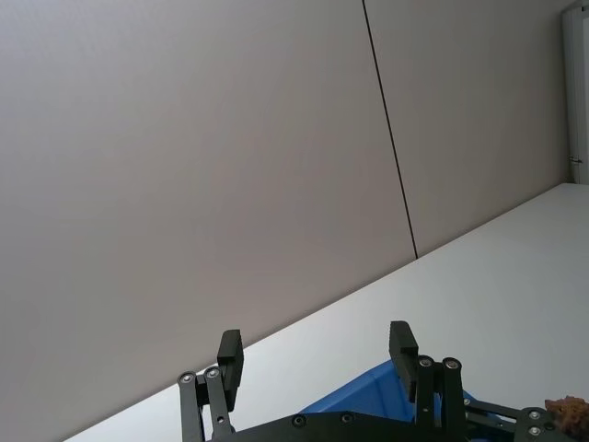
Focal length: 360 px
Say the depth of the spot at (145, 20). In inches, please.
Answer: 17.8 inches
Tell me which of the spot at (109, 203) and the spot at (567, 145) is more distant from the lens.
Answer: the spot at (567, 145)
Find which of the spot at (421, 190) and the spot at (98, 63) lies farther from the camera.
Answer: the spot at (421, 190)
What's the range from the camera to the spot at (51, 319) (inches)?
Answer: 18.3 inches
Please verify whether the lens is less than 10 inches from the spot at (304, 187).
Answer: no
How far do you reckon the spot at (98, 63) is from the spot at (109, 203) (inches)?
Answer: 6.8 inches
